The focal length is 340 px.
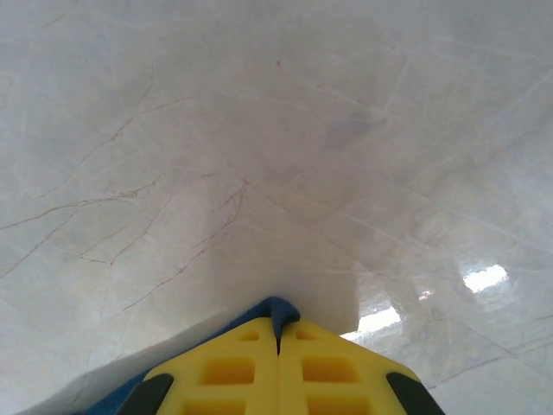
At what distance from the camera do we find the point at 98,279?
0.093m

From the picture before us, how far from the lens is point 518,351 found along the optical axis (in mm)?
90

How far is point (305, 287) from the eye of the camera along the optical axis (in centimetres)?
8.8

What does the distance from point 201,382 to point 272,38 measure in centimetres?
6.9

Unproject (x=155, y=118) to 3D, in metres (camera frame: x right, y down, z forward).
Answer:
(-0.026, -0.020, 0.076)

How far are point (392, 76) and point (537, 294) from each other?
0.065 metres

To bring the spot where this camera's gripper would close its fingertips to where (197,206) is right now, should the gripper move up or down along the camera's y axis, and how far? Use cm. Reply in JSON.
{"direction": "up", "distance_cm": 3.6}

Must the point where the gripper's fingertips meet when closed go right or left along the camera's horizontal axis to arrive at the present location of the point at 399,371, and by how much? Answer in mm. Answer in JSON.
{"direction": "right", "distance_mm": 22}

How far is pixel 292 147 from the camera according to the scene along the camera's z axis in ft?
0.249

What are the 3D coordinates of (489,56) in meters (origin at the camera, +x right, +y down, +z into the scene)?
(0.043, -0.030, 0.067)

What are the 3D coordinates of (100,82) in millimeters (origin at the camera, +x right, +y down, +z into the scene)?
(-38, -28, 74)

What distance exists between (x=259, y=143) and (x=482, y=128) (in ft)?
0.157

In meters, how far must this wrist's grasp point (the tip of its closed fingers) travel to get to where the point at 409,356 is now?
0.037

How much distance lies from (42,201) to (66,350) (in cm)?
4.9

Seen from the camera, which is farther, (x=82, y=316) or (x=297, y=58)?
(x=82, y=316)

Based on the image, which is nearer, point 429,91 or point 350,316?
point 429,91

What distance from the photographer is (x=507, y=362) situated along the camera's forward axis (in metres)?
0.092

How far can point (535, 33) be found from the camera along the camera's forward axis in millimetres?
65

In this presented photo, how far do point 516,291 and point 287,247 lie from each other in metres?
0.058

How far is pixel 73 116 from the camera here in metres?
0.077

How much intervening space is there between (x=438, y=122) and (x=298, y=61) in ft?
0.106

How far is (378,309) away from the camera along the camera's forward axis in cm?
8.9

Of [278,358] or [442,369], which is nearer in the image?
[278,358]

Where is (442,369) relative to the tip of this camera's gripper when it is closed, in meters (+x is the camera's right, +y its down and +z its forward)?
(0.046, 0.010, 0.001)

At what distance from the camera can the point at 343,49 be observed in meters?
0.068
